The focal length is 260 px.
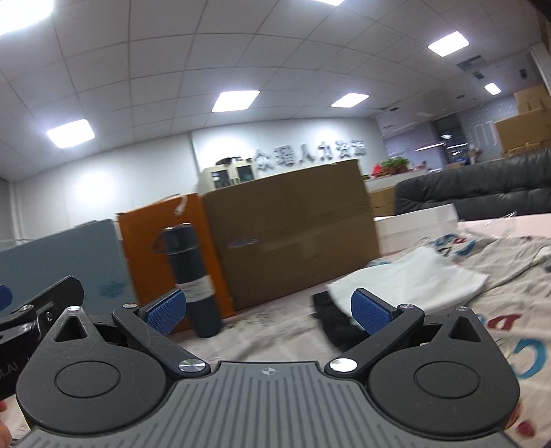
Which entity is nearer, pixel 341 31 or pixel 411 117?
pixel 341 31

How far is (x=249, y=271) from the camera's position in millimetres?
573

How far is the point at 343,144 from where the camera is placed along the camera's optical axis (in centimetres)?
502.2

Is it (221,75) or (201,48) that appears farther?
(221,75)

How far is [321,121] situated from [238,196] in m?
4.960

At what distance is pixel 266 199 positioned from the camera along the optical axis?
587 millimetres

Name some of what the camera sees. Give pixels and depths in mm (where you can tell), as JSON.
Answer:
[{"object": "large brown cardboard box", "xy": [293, 234], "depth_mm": 599}, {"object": "dark garment", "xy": [331, 317], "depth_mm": 368}, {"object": "white box", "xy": [417, 227], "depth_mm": 665}, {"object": "dark blue vacuum bottle", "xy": [193, 276], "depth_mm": 453}, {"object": "patterned cloth-covered table", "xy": [510, 276]}, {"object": "white garment", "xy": [413, 281], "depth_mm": 343}]

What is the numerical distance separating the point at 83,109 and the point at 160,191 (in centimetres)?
185.5

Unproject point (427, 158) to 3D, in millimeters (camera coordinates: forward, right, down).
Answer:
(5062, 3660, -1660)

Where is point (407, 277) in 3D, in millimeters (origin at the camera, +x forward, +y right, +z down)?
(366, 218, 78)

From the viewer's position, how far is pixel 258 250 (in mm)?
578

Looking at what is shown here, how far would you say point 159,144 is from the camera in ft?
12.312

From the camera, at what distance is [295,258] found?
1.970ft

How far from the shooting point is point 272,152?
442.3cm

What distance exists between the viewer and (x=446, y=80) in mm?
3385

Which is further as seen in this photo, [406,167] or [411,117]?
[411,117]

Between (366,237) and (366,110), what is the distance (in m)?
5.288

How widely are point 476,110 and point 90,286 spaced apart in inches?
275.23
